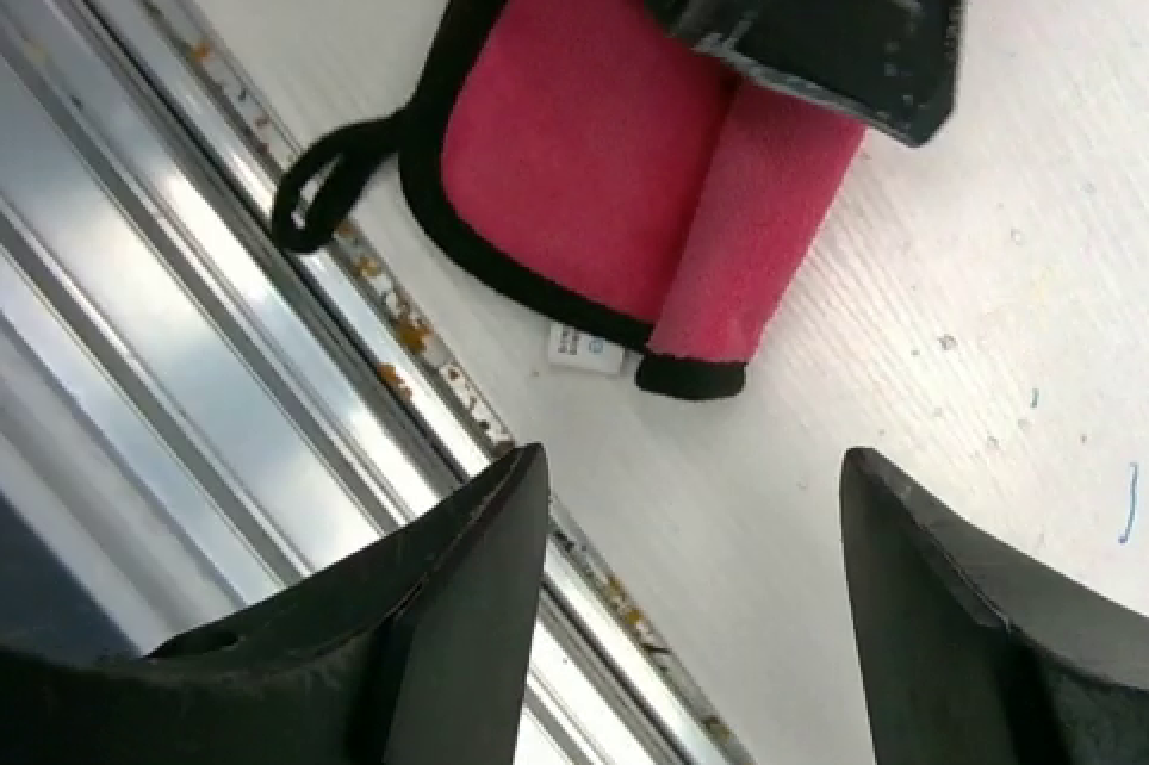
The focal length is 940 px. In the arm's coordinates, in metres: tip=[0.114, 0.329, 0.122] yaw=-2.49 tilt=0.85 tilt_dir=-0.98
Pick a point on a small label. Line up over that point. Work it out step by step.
Small label: pixel (573, 349)
Where the gripper would land: (665, 412)
Gap right in the picture ≈ -0.025 m
Gap up in the picture ≈ 0.018 m
Picture right, in the arm's axes = (cos(yaw), sin(yaw)) = (cos(-2.49), sin(-2.49)) = (-0.795, -0.606)
Picture up, in the arm's axes = (-sin(yaw), cos(yaw)) = (0.606, -0.795)
Move = gap right × picture right + gap up × picture up = -0.025 × (-0.795, -0.606) + 0.018 × (0.606, -0.795) = (0.031, 0.001) m
New position = tip + move = (0.114, 0.329) + (0.031, 0.001) = (0.145, 0.330) m
Length of the move = √(0.031² + 0.001²) = 0.031 m
Lined up to begin with (within 0.02 m)? 0.031 ≥ 0.02, so no
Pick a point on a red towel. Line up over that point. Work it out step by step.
Red towel: pixel (630, 189)
Where the gripper would land: (665, 412)
Gap right in the picture ≈ -0.010 m
Gap up in the picture ≈ 0.059 m
Picture right, in the arm's axes = (cos(yaw), sin(yaw)) = (cos(-2.49), sin(-2.49)) = (-0.795, -0.606)
Picture up, in the arm's axes = (-sin(yaw), cos(yaw)) = (0.606, -0.795)
Move = gap right × picture right + gap up × picture up = -0.010 × (-0.795, -0.606) + 0.059 × (0.606, -0.795) = (0.044, -0.041) m
New position = tip + move = (0.114, 0.329) + (0.044, -0.041) = (0.158, 0.288) m
Length of the move = √(0.044² + (-0.041)²) = 0.060 m
Lined up to begin with (within 0.02 m)? 0.060 ≥ 0.02, so no
